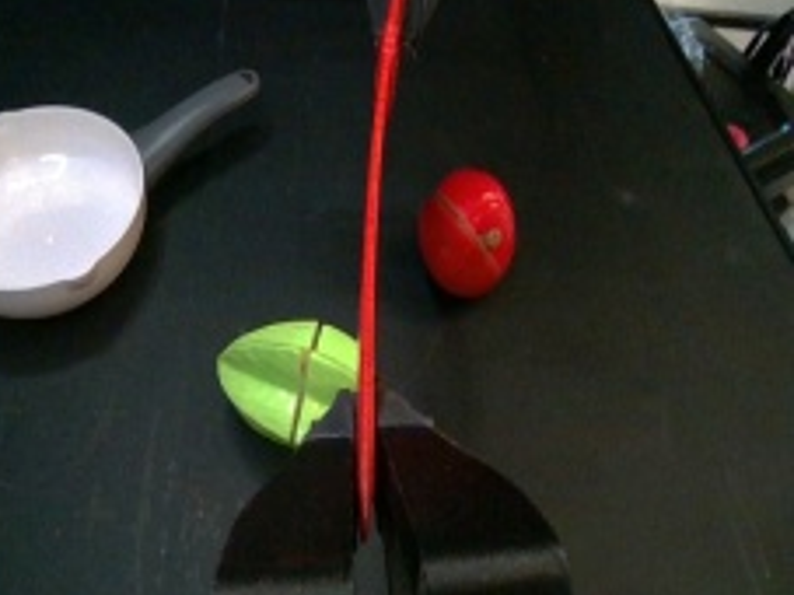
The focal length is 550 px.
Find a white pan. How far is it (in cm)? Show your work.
Location: (33, 211)
Endpoints: (79, 110), (110, 282)
Span in the image = sqrt((110 - 79)^2 + (282 - 110)^2) = 175 px
True span ≈ 9.7 cm
Distance from the camera = focal length * true span / span in the image = 550 * 9.7 / 175 = 30.5 cm
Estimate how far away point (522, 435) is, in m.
0.280
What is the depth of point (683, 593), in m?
0.249
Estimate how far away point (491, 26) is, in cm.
45.7
